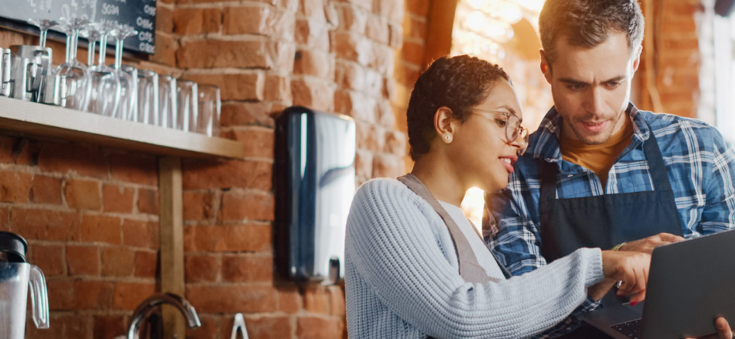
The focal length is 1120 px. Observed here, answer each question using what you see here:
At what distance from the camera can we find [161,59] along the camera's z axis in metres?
3.11

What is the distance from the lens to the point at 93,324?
9.42 feet

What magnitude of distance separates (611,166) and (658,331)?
473 millimetres

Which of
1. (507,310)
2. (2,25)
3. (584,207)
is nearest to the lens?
(507,310)

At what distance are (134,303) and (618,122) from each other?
1.42 meters

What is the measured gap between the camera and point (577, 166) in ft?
7.25

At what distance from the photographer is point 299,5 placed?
3.17 meters

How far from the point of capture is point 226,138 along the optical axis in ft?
9.92

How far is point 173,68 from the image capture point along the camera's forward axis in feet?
10.3

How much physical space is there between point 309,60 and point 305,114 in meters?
0.18

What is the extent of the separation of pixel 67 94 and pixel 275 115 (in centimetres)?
67

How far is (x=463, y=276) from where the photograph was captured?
182cm

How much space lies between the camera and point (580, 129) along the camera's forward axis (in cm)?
220

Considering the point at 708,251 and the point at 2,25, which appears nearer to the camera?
the point at 708,251

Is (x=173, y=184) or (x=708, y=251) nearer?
(x=708, y=251)

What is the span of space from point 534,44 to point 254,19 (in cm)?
161

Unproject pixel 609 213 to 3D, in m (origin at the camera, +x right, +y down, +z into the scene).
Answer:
(0.47, 0.09, 2.18)

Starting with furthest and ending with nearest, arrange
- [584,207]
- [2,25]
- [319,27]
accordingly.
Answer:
[319,27]
[2,25]
[584,207]

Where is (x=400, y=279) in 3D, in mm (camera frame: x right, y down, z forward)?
(50, 166, 1702)

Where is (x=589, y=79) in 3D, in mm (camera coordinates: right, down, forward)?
(426, -173, 2132)

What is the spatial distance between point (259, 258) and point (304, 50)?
23.4 inches

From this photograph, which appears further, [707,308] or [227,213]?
[227,213]

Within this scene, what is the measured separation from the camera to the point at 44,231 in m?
2.76
